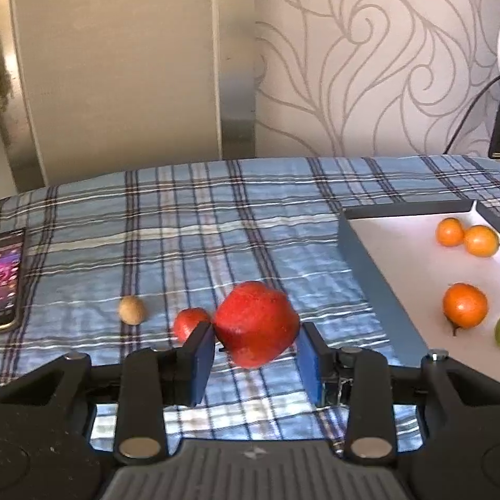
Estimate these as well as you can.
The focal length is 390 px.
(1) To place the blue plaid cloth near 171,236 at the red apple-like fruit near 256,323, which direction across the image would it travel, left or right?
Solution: right
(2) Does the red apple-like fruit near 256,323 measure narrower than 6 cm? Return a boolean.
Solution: True
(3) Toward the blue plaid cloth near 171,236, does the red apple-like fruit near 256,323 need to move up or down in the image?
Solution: up
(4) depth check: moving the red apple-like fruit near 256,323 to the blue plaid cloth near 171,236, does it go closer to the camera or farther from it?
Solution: farther
